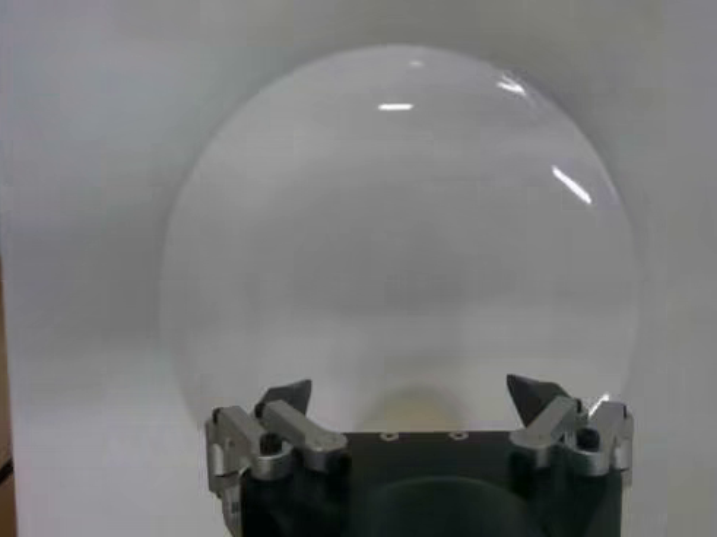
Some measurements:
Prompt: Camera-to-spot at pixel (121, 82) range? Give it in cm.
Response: 31.5 cm

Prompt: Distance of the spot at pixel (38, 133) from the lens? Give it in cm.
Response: 30.9 cm

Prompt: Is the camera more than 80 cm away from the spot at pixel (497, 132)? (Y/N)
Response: N

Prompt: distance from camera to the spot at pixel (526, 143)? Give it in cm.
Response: 32.7 cm

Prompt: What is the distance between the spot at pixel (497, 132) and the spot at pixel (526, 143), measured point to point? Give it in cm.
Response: 2.2 cm

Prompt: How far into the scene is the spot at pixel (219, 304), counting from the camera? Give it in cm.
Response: 30.7 cm

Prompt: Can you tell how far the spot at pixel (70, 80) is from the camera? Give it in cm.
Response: 31.2 cm

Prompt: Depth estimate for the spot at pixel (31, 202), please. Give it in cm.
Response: 30.7 cm

